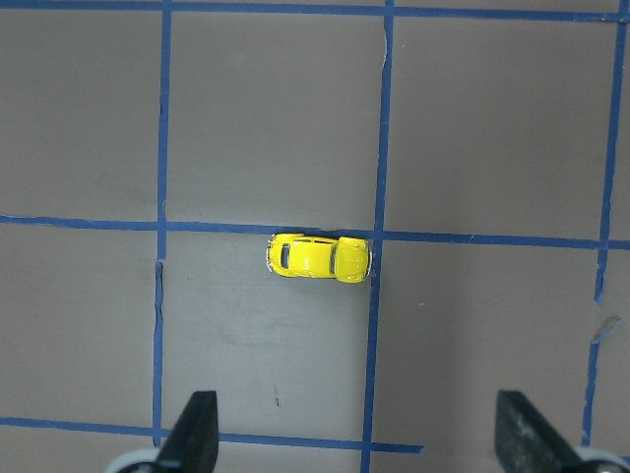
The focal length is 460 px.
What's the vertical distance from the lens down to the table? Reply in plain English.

The camera is at 19.7 inches.

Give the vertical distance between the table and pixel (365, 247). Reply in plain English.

It's 0.6 inches up.

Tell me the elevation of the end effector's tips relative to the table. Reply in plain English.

The drop is 13.6 inches.

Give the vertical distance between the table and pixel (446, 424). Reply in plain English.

Its height is 0.0 inches.

